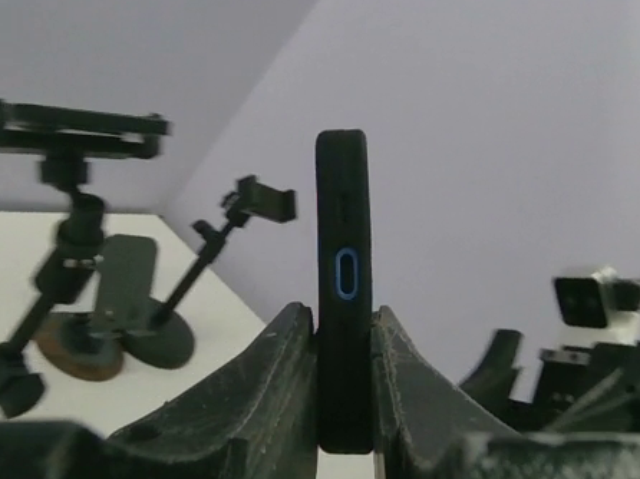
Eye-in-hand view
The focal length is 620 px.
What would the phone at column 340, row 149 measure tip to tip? ~0.067 m
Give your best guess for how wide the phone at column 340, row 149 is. ~0.011 m
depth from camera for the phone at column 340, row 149 ~0.133 m
